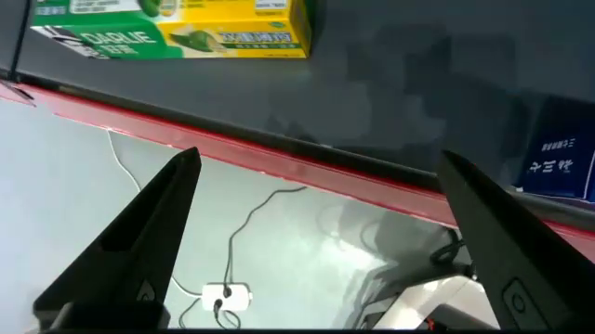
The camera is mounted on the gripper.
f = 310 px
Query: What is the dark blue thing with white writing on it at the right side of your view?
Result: A package, only partly in view
Query: Can you tell me whether the point at (52, 154) or the spot at (177, 27) is closer to the camera? Answer in a sentence.
Result: Between the point at (52, 154) and the spot at (177, 27), the one more in the foreground is the spot at (177, 27).
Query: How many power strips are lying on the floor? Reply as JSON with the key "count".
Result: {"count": 1}
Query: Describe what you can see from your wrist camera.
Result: I'm looking down past my two dark gripper fingers at a dark surface with a red edge running diagonally across the view. A yellow and green box lies on the surface at the top left, and part of a dark blue package shows at the right. Below the edge is a pale, shiny floor with cables and a white power strip.
Query: Estimate how far from the lens the point at (443, 140) is. (Unit: mm) Answer in a sentence.
Result: From the viewpoint of this photo, the point at (443, 140) is 184 mm away.
Query: Could you tell me how far apart the point at (21, 263) and the spot at (177, 27) really are, in mm? Answer in a sentence.
Result: As the crow flies, the point at (21, 263) to the spot at (177, 27) is 1695 mm.
Query: If you measured from the camera, would the point at (498, 143) or the point at (305, 244) be closer? Answer in a sentence.
Result: Depth-wise, of the point at (498, 143) and the point at (305, 244), the nearer is the point at (498, 143).
